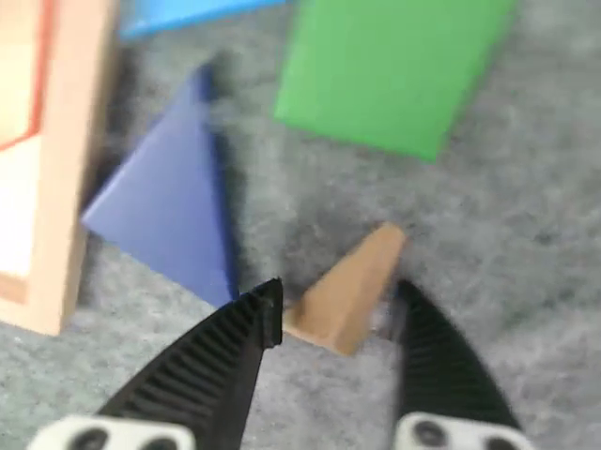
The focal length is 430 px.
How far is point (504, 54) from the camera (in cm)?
8.0
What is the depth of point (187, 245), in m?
0.103
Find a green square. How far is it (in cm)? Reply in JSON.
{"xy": [390, 70], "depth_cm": 7.5}
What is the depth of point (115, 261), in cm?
11.7
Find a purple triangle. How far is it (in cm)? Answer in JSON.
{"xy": [170, 207], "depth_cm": 9.7}
